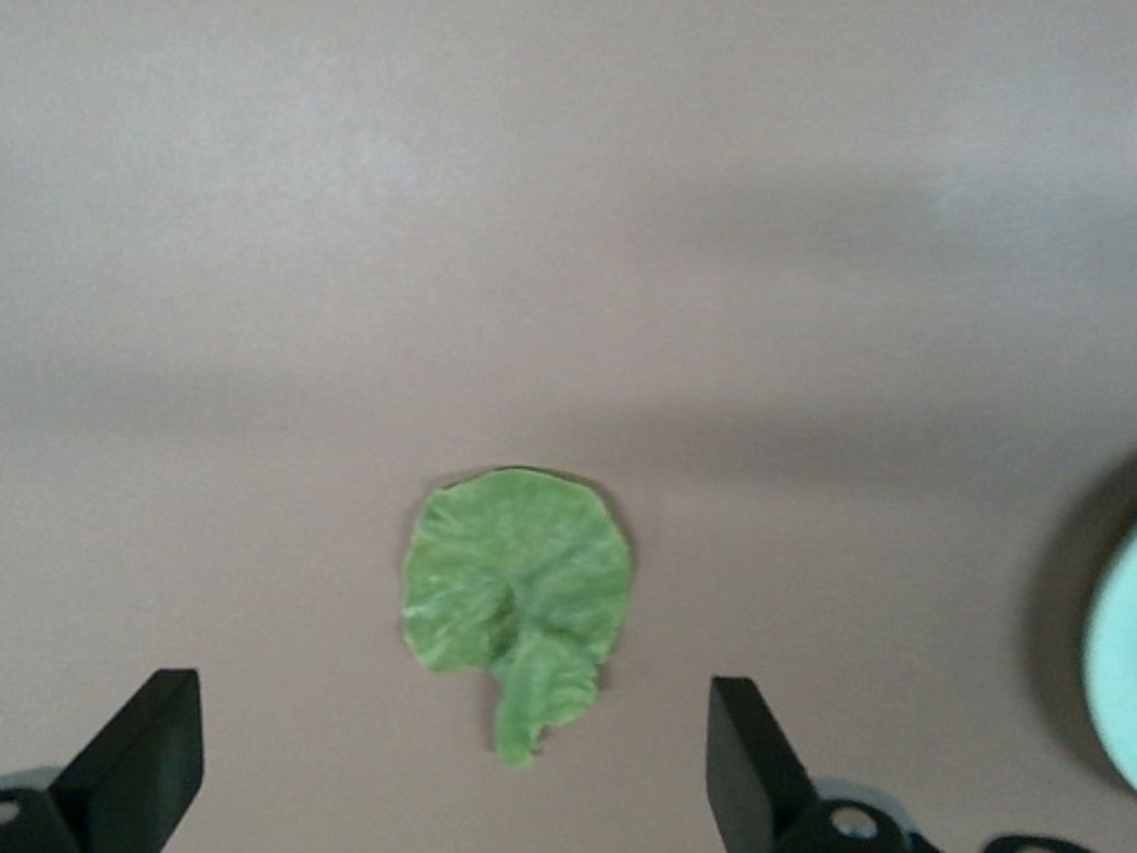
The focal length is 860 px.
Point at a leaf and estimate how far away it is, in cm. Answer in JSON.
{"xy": [516, 560], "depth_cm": 39.6}
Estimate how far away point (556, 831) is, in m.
0.43
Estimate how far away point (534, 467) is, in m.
0.39
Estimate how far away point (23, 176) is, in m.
0.38
